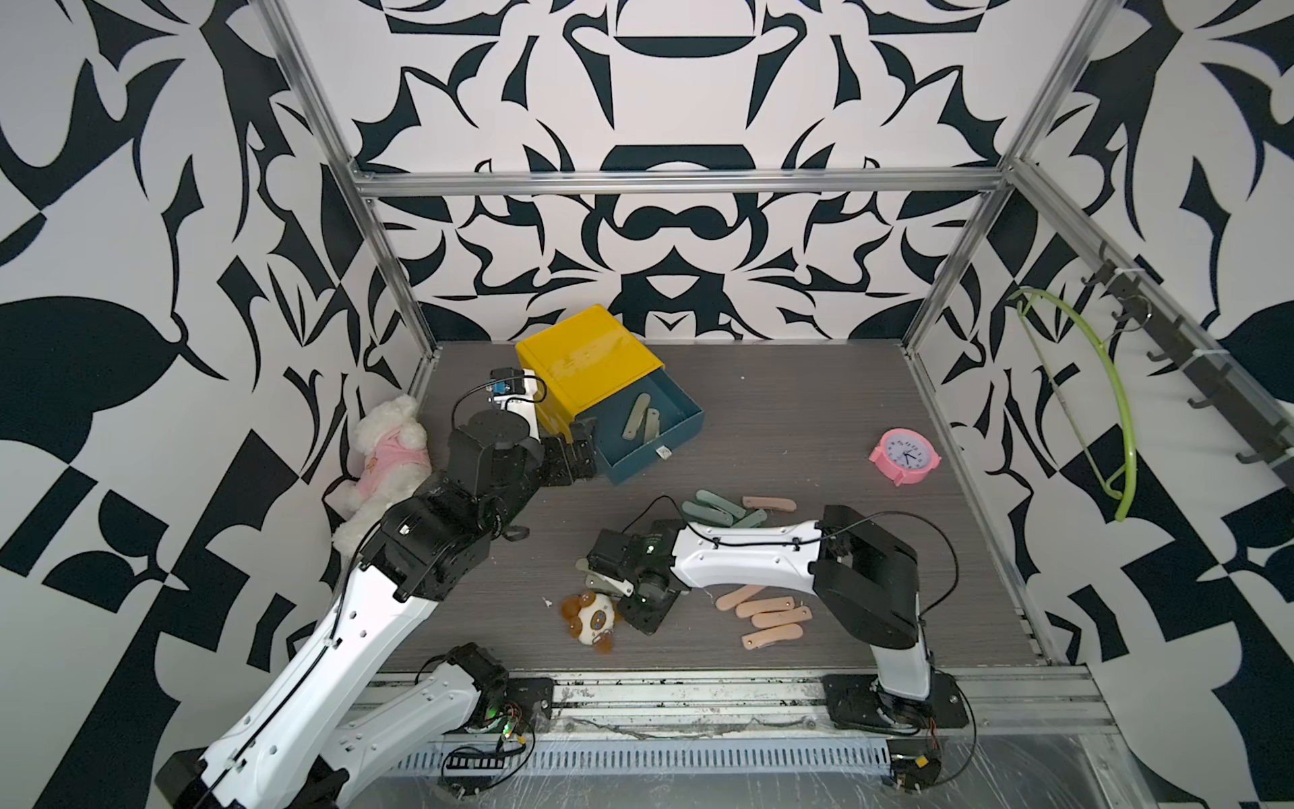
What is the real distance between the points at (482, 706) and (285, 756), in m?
0.316
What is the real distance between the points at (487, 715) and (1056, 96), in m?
1.254
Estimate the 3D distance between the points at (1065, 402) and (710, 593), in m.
0.641
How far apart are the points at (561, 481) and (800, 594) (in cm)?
28.2
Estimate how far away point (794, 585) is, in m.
0.502
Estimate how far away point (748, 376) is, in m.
1.177
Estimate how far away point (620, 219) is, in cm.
103.2
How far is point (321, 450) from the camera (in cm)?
88.9
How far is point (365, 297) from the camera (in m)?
1.031
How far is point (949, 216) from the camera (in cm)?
101.4
